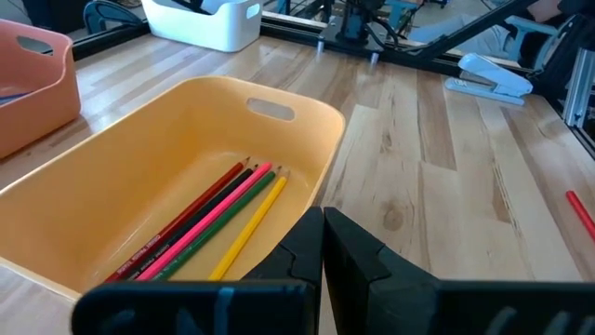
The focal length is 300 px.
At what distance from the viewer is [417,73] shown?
55.3cm

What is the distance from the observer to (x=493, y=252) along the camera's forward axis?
252 millimetres

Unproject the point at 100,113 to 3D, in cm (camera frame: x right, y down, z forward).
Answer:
(-22.9, -6.6, 34.5)

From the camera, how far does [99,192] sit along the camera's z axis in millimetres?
196

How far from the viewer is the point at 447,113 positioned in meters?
0.442

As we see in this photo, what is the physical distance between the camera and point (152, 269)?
19.8cm

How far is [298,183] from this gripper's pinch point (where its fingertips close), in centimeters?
17.4

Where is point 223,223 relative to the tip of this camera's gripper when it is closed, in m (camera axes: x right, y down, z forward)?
(-0.070, 0.023, 0.127)

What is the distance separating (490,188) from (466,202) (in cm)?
4.3

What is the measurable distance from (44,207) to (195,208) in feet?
0.317

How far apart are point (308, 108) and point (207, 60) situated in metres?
0.313

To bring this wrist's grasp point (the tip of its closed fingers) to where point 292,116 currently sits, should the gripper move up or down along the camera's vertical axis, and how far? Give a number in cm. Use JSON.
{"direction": "up", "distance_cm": 6.7}

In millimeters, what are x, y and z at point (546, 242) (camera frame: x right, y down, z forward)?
(221, 65, 267)

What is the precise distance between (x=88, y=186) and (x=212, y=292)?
0.649ft

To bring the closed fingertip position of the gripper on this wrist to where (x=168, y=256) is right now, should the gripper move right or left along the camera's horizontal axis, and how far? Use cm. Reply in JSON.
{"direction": "left", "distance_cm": 10.0}

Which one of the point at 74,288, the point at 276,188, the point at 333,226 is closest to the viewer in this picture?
the point at 333,226

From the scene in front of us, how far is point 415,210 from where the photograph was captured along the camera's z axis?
0.280 m

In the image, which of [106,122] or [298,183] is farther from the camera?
[106,122]

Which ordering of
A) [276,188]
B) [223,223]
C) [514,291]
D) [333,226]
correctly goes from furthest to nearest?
[276,188]
[223,223]
[333,226]
[514,291]

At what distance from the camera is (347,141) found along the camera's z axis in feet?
1.166

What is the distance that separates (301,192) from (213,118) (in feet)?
0.351

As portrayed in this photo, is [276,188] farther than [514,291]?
Yes

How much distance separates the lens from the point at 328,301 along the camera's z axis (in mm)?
204

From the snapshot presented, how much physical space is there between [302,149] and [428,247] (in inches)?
5.35

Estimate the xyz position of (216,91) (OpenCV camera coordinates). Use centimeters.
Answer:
(-7.5, -7.0, 26.8)

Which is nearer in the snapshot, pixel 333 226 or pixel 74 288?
pixel 333 226

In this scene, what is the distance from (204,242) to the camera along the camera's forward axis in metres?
0.223
